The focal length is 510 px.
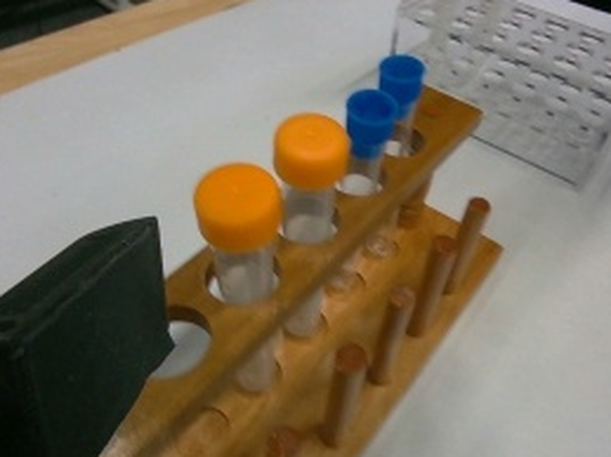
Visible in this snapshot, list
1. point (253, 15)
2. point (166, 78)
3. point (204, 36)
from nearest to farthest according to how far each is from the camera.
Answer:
point (166, 78) → point (204, 36) → point (253, 15)

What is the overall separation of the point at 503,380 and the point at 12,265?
9.61 inches

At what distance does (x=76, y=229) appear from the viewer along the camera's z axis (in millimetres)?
286

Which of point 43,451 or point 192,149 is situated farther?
point 192,149

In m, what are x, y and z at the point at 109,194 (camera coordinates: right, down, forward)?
(-0.111, -0.020, 0.305)

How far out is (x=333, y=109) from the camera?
1.217 ft

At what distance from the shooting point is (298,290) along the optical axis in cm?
15.6

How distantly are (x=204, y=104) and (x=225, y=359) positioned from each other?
0.869ft

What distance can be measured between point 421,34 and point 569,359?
0.226m

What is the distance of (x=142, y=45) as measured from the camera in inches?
16.63

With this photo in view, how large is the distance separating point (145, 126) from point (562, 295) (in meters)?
0.278

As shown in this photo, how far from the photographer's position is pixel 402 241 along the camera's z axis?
0.264 m

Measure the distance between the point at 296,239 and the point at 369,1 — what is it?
0.412m

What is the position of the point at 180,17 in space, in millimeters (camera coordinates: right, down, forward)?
(-119, -203, 501)

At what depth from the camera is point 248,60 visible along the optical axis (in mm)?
414

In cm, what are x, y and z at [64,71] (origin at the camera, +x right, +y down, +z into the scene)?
(-17.6, -11.6, 39.2)

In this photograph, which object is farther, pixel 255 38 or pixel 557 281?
pixel 255 38

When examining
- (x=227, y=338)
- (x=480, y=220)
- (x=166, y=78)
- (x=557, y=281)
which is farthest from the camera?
(x=166, y=78)

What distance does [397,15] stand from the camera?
1.066ft

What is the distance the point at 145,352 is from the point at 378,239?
0.622 feet

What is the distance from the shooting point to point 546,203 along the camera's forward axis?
309mm

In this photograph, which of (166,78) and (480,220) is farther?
(166,78)

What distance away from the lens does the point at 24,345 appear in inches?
2.33
